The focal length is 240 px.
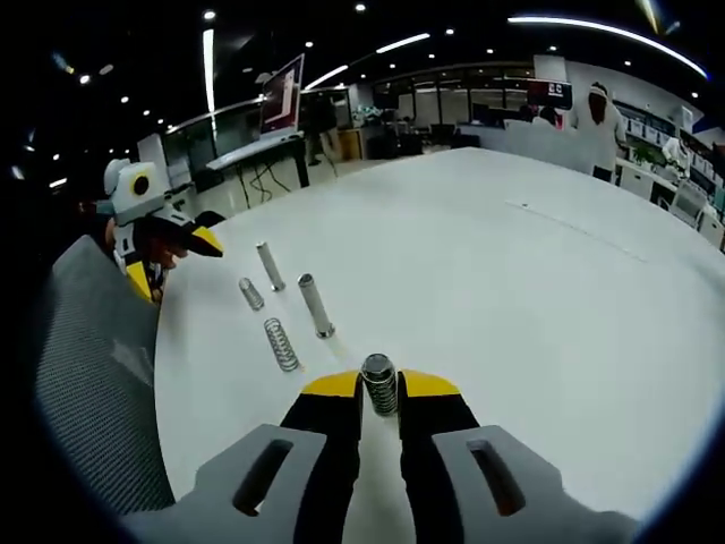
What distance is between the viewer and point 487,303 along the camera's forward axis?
0.641 ft

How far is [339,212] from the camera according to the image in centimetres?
42.3

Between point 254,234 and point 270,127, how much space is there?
20.37 inches

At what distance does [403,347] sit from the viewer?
0.17m

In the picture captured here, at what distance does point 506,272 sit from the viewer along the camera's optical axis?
0.739 feet

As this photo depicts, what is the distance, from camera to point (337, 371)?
0.16 meters

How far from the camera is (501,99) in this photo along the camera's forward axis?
319.0 cm

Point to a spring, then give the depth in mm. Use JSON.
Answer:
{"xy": [380, 384], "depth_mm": 111}

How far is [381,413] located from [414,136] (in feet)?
17.32

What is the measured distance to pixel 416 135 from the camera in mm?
4462

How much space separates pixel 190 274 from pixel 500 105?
5.08 metres

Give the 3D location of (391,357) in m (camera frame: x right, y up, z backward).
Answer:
(0.015, -0.065, -0.167)

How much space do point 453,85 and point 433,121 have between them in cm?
99.2

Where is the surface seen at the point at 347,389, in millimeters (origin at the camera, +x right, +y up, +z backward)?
(-10, -49, -88)

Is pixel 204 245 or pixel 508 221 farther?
pixel 508 221

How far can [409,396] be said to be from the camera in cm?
8.2

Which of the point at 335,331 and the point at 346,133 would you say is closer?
the point at 335,331

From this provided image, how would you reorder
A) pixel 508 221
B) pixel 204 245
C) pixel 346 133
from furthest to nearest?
pixel 346 133 > pixel 508 221 > pixel 204 245
